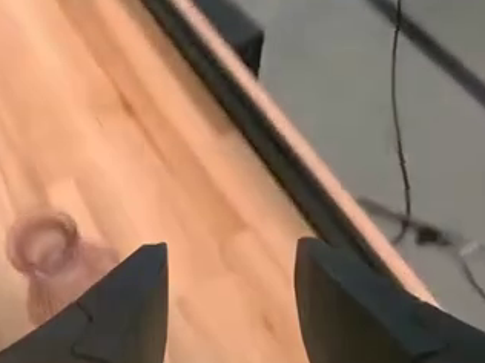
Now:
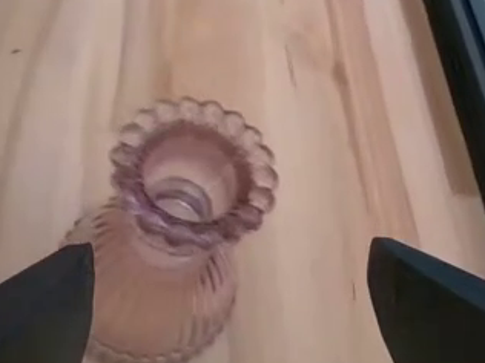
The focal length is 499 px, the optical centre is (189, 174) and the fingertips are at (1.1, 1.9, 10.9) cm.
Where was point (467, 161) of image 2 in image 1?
[220, 111]
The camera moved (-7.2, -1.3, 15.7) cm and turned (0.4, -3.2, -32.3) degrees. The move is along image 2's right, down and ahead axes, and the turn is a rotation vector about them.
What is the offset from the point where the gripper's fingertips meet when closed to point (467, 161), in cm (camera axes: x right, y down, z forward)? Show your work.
Match in image 1: (220, 111)
Lens distortion: small
With the camera's turn undone = (220, 111) rotated by (-0.4, 3.2, 32.3) degrees = (275, 148)
Disparity in x = 275 − 467 = -192 px
Pixels from centre = 275 − 189 = 86 px
Depth = (focal length × move right − pixels from centre × move ahead) ÷ disparity = (499 × (-7.2) − 86 × 15.7) ÷ (-192) = (-3592.8 − 1350.2) ÷ (-192) = -4943 ÷ (-192) = 25.7 cm
Right of the camera ≈ 14.5 cm
Down from the camera ≈ -0.7 cm
Offset = (right, down, depth) − fingertips = (14.5, -0.7, 25.7) − (1.1, 1.9, 10.9) = (13.4, -2.6, 14.8) cm
Between the fingers? no
